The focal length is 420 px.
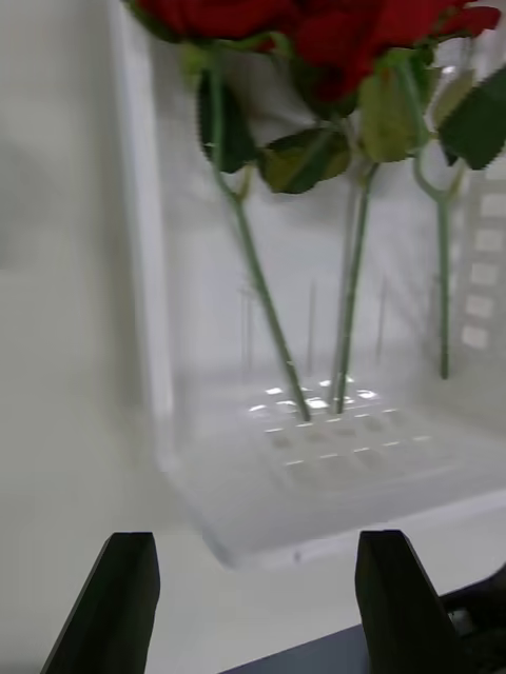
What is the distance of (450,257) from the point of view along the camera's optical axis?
322mm

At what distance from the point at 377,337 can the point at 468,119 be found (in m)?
0.158

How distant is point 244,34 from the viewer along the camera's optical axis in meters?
0.185

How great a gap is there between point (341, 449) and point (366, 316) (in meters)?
0.100

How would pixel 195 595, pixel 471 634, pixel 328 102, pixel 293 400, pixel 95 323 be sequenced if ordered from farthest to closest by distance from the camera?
pixel 471 634 → pixel 195 595 → pixel 293 400 → pixel 95 323 → pixel 328 102

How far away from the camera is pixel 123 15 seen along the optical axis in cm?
19.1

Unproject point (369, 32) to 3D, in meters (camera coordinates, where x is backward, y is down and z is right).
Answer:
(-0.171, -0.128, 0.051)

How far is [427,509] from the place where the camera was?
24.0cm

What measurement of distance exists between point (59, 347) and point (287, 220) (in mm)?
169

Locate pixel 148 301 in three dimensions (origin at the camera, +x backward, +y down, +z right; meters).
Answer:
(-0.233, -0.021, -0.056)

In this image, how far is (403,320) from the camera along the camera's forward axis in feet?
1.066

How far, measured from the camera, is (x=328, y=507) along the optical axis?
24.0cm

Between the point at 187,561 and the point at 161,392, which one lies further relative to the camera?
the point at 187,561

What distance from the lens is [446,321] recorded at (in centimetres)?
33.6

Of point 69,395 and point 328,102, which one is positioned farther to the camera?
point 69,395

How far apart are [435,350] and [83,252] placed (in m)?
0.279

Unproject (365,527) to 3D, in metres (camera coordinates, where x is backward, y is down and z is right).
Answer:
(-0.227, 0.104, 0.065)

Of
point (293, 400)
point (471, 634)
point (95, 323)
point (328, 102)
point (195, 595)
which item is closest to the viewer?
point (328, 102)

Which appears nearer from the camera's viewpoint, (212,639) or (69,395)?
(69,395)

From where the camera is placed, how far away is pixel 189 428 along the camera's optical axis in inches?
11.66

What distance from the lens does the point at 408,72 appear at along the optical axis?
20.4 cm

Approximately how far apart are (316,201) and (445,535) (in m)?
0.375

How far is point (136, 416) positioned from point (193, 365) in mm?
55
